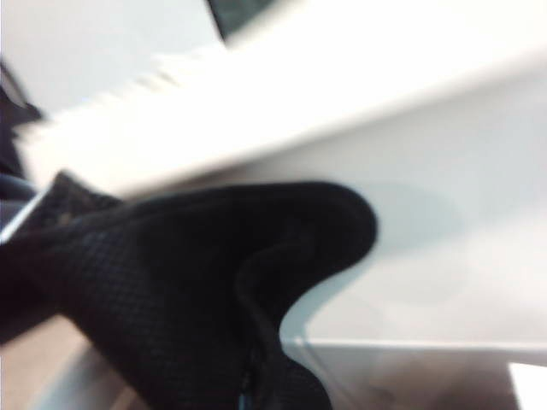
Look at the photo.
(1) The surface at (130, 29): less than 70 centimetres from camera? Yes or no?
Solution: no
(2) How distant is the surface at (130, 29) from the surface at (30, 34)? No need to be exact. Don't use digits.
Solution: twenty-seven centimetres
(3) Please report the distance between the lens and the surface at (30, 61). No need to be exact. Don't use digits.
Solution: one hundred three centimetres
